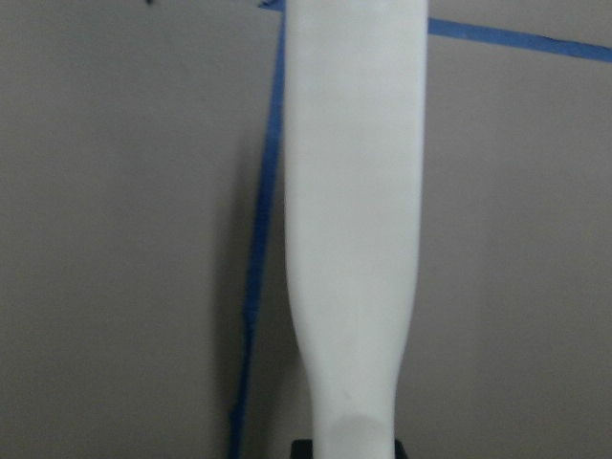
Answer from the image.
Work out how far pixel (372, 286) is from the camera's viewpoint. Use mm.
123 millimetres.
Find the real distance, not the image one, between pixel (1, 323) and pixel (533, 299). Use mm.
335 millimetres.
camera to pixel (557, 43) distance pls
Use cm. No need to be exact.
29 centimetres.
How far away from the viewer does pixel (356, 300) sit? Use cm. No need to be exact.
12 centimetres.
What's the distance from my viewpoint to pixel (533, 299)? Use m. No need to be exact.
0.29 metres.
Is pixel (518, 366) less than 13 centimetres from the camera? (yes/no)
No.
